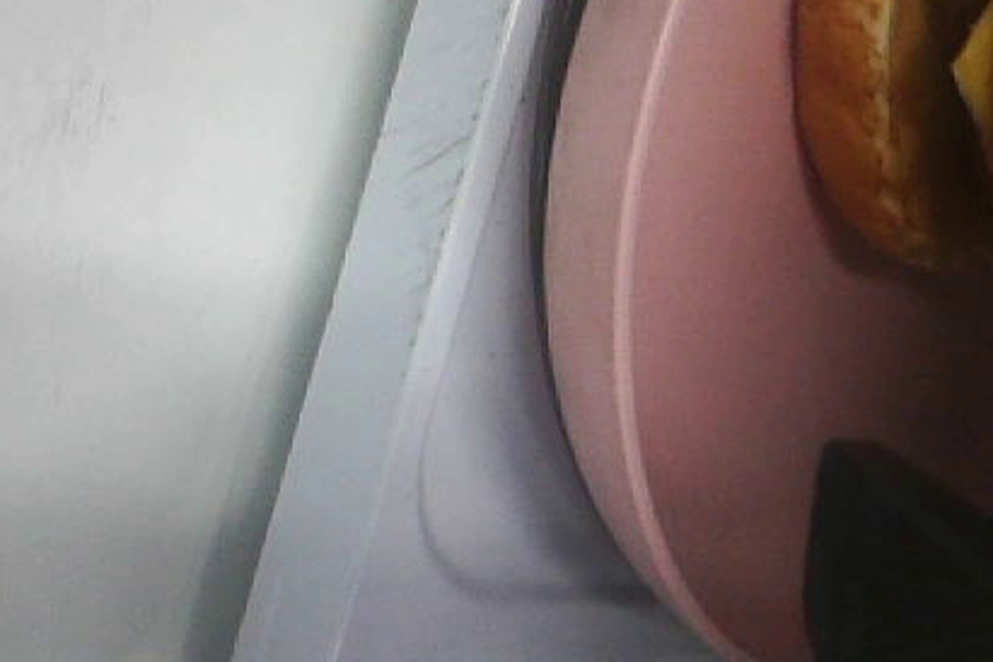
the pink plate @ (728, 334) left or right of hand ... right
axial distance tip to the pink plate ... 11.5 centimetres
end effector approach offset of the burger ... 10.1 centimetres
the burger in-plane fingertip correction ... 10.1 centimetres right / 3.2 centimetres up
